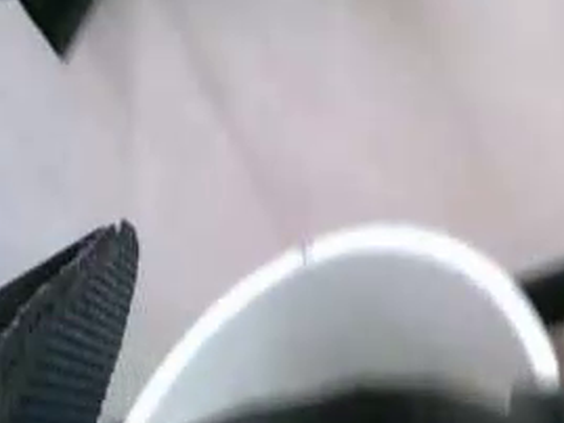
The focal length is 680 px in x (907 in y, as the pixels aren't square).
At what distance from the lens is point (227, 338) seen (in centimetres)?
42.7

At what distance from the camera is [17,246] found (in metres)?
0.666

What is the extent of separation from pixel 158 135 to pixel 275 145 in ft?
0.325

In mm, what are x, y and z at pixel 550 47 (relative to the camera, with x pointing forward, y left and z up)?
(512, -206, 95)

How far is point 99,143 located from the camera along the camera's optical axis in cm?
59.7

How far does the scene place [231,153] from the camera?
1.935 feet

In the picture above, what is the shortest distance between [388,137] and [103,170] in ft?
0.817

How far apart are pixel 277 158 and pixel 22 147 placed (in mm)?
221

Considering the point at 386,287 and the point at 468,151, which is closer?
the point at 386,287

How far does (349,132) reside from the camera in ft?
1.859

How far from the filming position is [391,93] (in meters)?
0.545

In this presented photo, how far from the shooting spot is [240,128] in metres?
0.576

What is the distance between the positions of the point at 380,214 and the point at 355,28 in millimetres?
138

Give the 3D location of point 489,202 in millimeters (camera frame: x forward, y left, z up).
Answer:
(585, -182, 6)

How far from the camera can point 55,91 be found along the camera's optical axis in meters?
0.576

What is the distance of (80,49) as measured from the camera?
0.555m

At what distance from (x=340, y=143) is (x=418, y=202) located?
0.082 m

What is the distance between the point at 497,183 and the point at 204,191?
25.6 centimetres

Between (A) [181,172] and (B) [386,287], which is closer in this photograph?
(B) [386,287]

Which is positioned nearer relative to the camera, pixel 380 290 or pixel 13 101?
pixel 380 290

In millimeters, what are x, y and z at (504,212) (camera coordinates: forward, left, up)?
(590, -197, -1)
